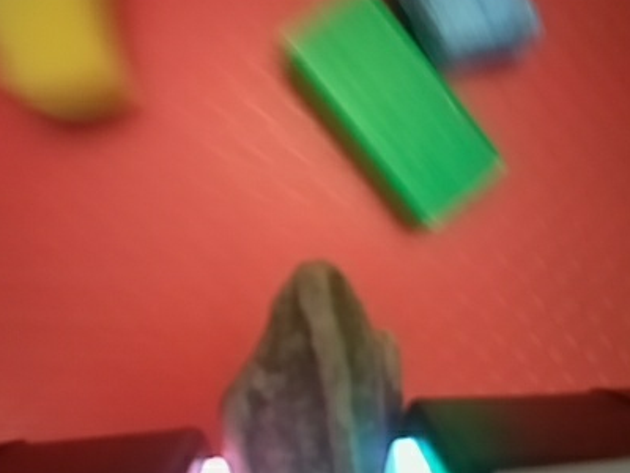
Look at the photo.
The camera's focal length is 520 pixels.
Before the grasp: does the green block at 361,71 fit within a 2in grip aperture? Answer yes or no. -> Yes
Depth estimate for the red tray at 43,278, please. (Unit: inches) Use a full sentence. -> The camera is separated from the red tray at 43,278 by 5.8in.
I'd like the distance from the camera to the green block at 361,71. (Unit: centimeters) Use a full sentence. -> The green block at 361,71 appears at a camera distance of 13.3cm.
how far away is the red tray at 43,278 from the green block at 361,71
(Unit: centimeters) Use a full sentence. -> The red tray at 43,278 lies at a distance from the green block at 361,71 of about 10.6cm.
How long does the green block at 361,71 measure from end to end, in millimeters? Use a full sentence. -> The real-world length of the green block at 361,71 comes to approximately 61mm.
